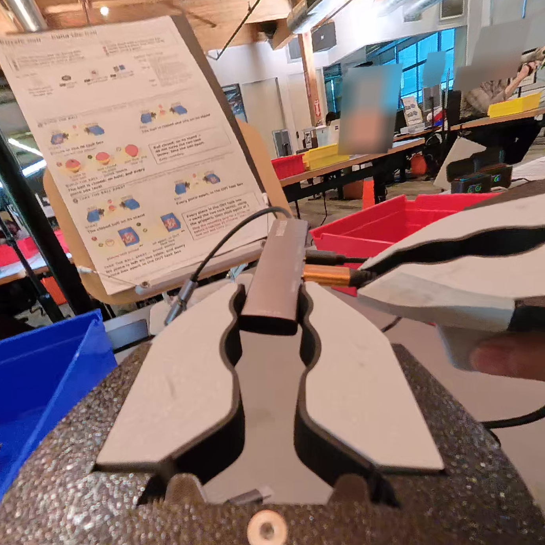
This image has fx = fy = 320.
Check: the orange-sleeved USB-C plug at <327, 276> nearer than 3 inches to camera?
no
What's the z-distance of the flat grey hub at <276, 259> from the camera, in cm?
~14.8 centimeters
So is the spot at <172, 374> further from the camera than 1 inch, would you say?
yes
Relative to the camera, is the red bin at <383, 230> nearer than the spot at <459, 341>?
no
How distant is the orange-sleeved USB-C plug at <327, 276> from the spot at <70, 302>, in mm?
~873 millimeters
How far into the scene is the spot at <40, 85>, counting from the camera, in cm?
~51.5 centimeters
